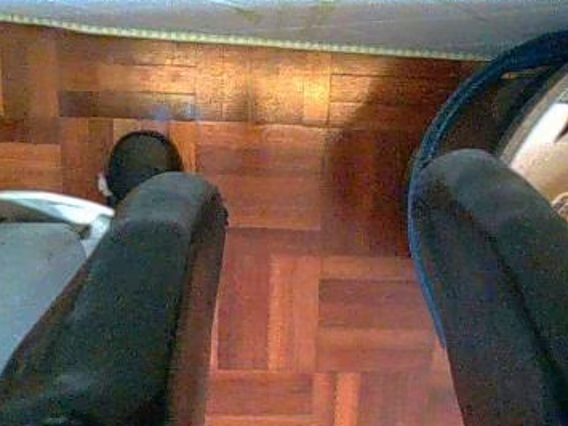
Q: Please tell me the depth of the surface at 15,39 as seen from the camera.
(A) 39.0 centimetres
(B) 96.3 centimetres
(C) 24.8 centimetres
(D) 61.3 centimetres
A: D
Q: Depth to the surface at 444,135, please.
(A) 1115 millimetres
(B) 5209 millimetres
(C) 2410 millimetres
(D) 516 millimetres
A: D
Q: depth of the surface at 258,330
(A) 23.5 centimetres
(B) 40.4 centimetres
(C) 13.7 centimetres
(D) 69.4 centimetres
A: D
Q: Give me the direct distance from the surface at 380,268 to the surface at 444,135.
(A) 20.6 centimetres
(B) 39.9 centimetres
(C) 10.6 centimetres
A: A
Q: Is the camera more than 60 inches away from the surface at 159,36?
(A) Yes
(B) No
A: B
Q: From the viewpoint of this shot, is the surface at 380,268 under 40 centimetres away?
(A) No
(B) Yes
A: A
